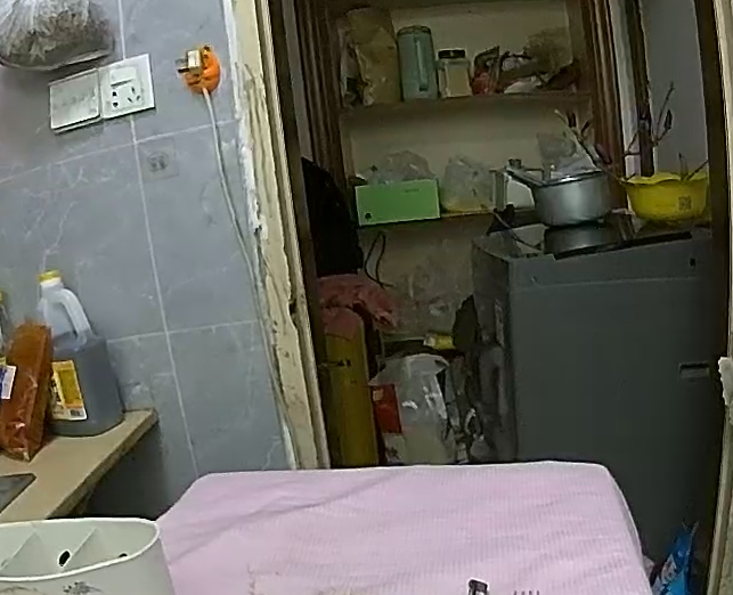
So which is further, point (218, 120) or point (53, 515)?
Point (218, 120).
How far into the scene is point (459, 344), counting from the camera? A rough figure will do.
Roughly 2.0 m.
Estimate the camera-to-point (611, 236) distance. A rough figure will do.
Roughly 1.5 m.
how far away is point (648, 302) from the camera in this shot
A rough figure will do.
Roughly 1.3 m.
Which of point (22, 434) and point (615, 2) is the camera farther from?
Point (615, 2).
